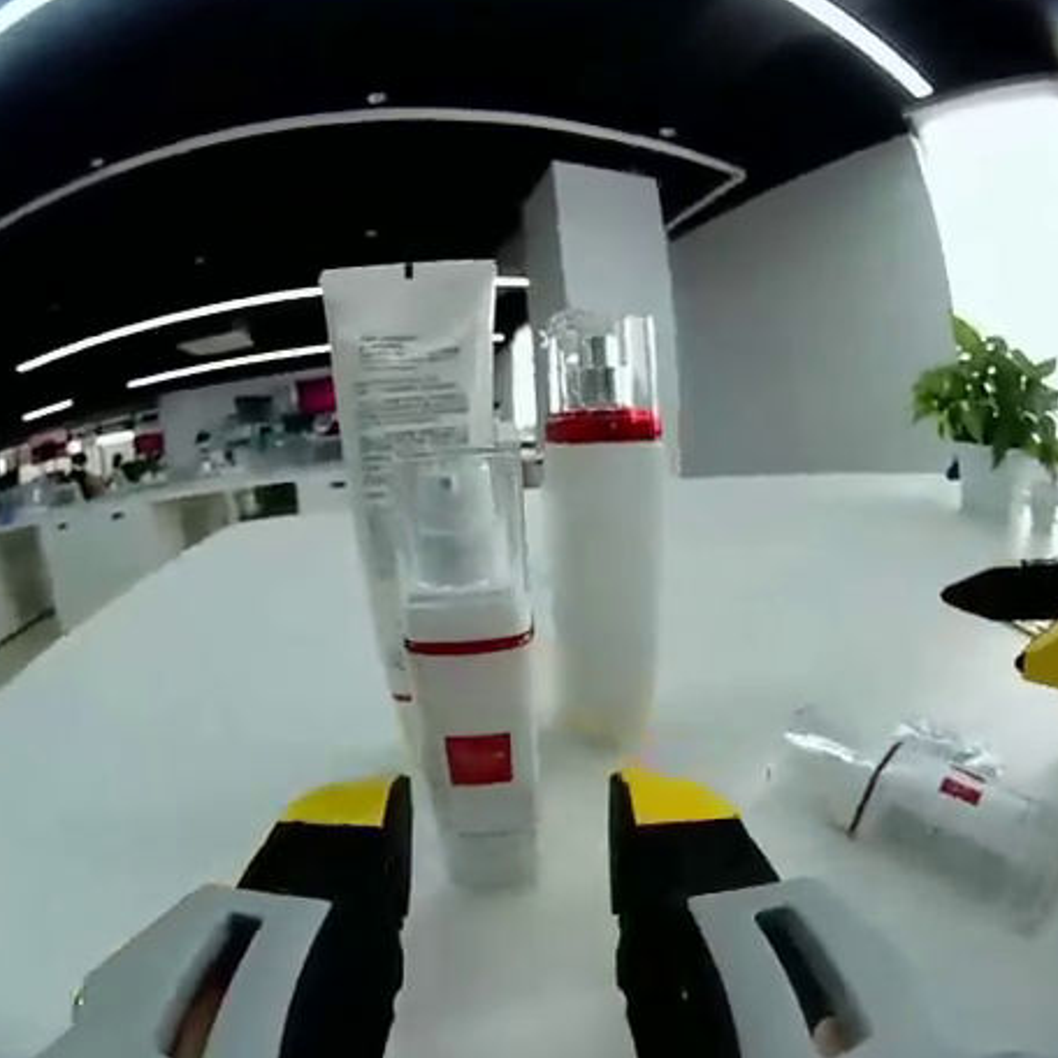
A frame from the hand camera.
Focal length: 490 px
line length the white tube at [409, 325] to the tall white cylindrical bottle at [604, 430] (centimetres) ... 7.4
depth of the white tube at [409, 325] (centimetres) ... 14.8
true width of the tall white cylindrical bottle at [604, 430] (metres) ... 0.041
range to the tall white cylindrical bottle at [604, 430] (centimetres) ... 16.1
